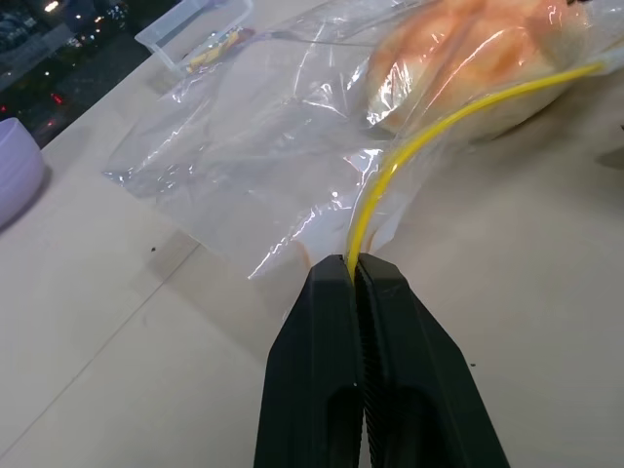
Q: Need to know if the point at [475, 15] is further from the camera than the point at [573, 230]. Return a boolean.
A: true
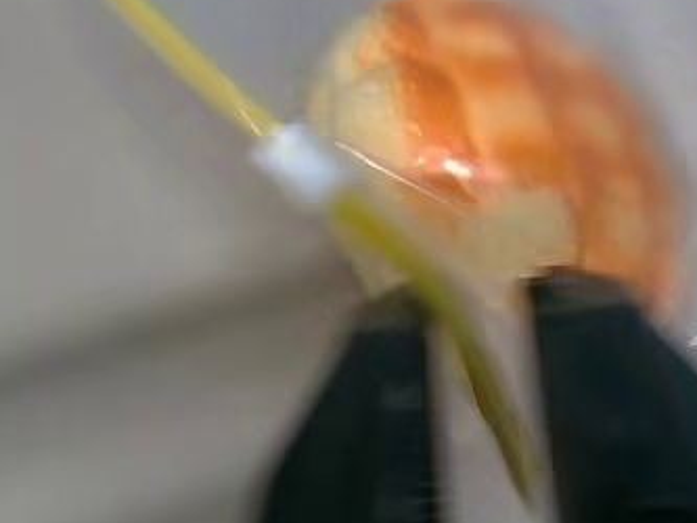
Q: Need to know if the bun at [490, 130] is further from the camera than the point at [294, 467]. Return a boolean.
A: true
